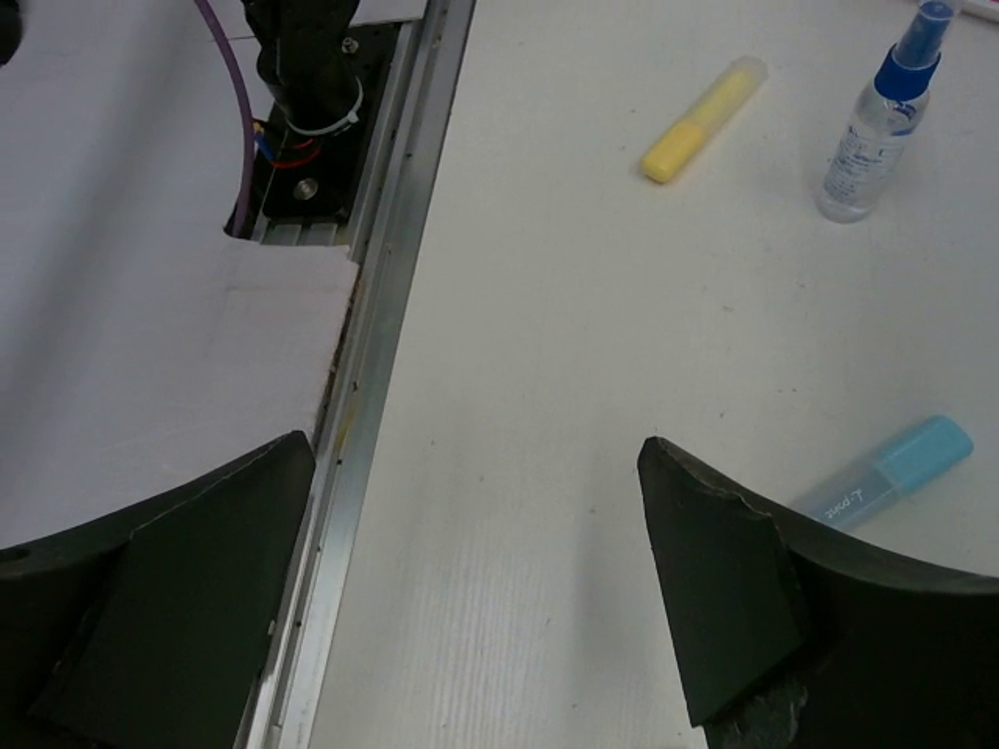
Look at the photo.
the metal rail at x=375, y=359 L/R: left
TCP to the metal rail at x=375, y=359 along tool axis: 7.5 in
